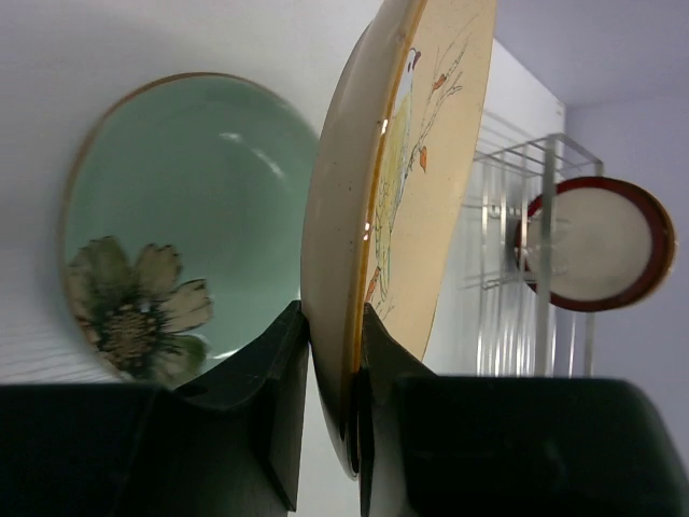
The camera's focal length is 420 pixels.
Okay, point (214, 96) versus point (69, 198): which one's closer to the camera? Point (69, 198), by the look of it.
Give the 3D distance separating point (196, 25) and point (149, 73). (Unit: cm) My estimate is 4.7 cm.
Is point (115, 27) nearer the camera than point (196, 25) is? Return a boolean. True
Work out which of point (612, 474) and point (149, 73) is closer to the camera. Point (612, 474), by the look of it.
